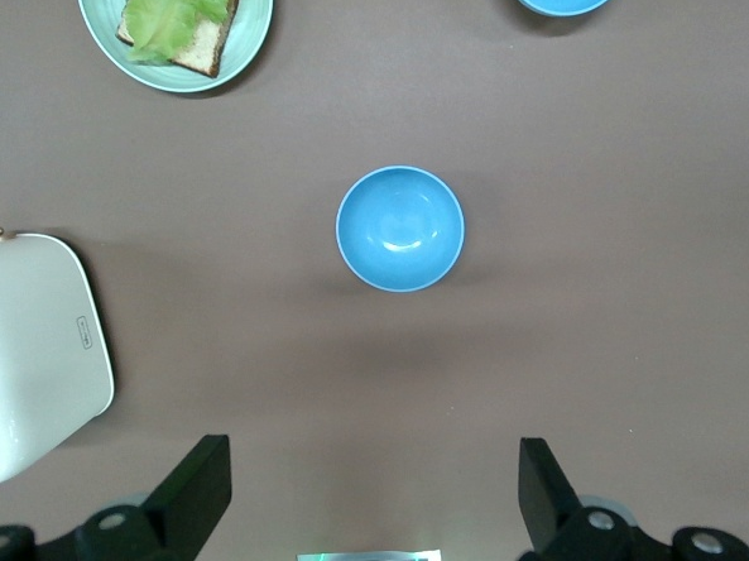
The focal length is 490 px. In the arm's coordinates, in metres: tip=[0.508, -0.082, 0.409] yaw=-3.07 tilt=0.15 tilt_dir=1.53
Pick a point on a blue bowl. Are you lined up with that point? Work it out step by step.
Blue bowl: at (399, 219)
Going straight down, the gripper lands at: (404, 236)
Gap right in the image ~ -0.005 m
Gap up in the image ~ 0.019 m
Image right, in the arm's axes = (cos(yaw), sin(yaw)) = (cos(-3.07), sin(-3.07)) = (-0.997, -0.072)
Image up, in the arm's axes = (-sin(yaw), cos(yaw)) = (0.072, -0.997)
Move = gap right * image right + gap up * image up = -0.005 * (-0.997, -0.072) + 0.019 * (0.072, -0.997) = (0.006, -0.019) m
Target = tip + move = (0.508, -0.082) + (0.006, -0.019) = (0.514, -0.101) m
Distance to move = sqrt(0.006**2 + (-0.019)**2) = 0.01992 m
Lined up (within 0.02 m)? 0.01992 < 0.02, so yes
